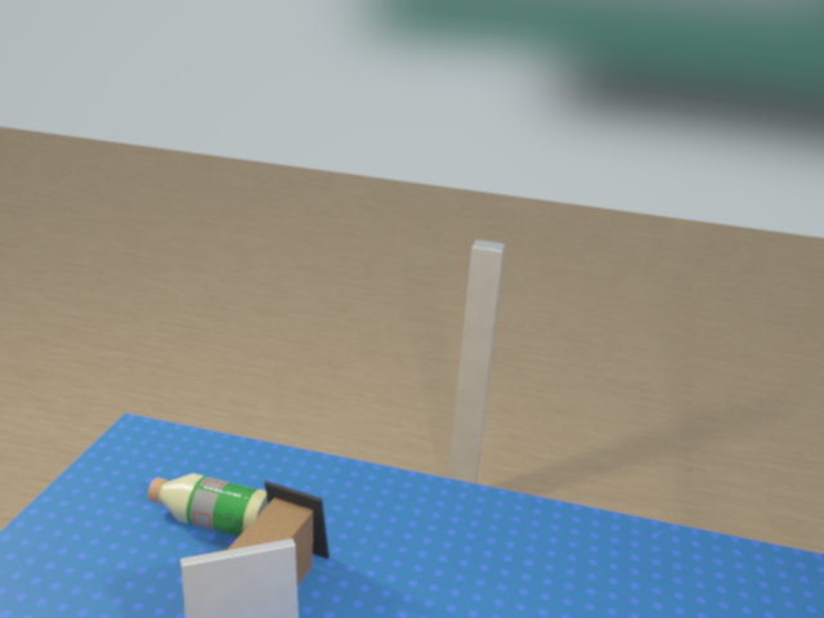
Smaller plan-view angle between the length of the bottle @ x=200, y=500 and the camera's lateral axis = 16°
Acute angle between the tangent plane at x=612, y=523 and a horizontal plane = 0°
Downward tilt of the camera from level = 25°
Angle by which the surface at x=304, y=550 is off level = 90°
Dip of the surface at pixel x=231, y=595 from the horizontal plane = 77°
